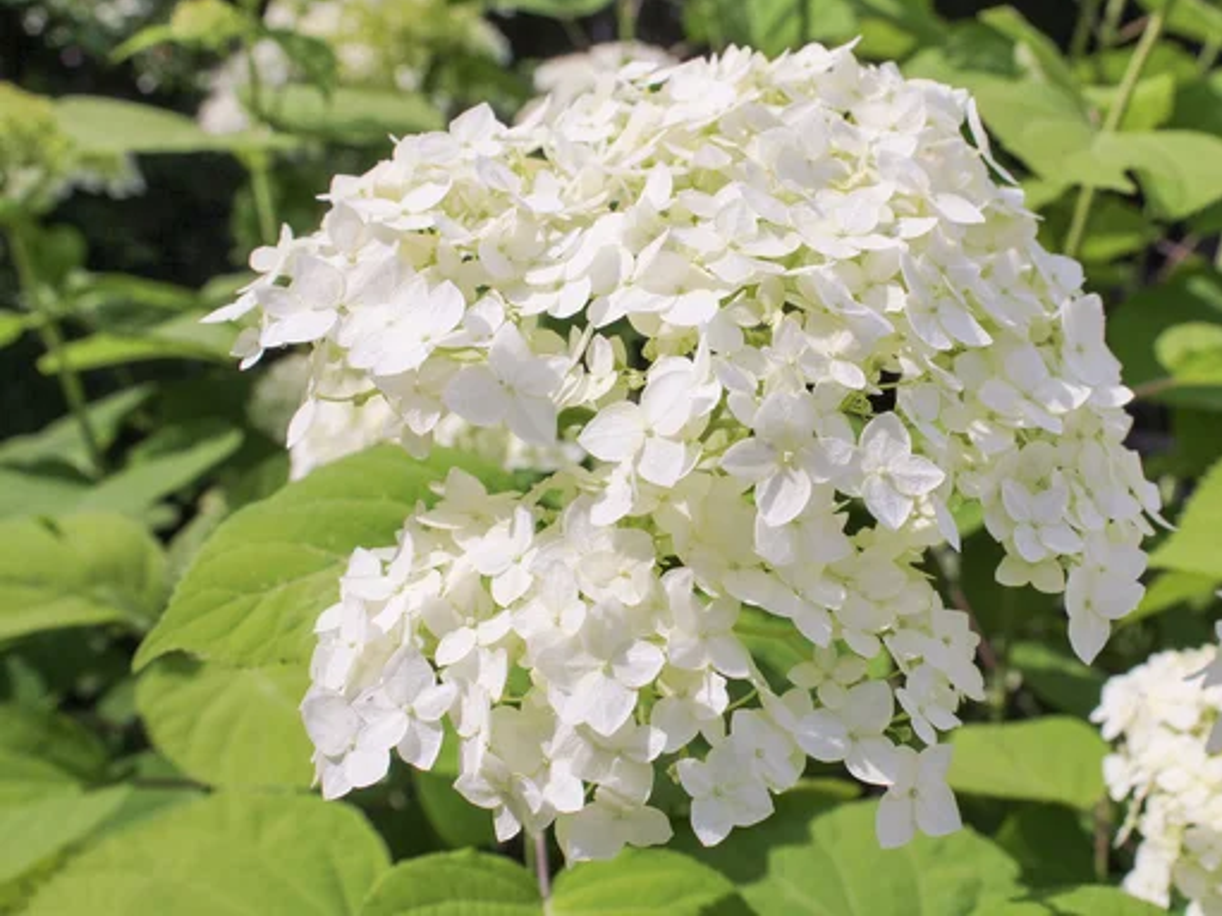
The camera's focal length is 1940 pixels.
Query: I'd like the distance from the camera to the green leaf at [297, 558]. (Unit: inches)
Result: Estimated at 13.4 inches.
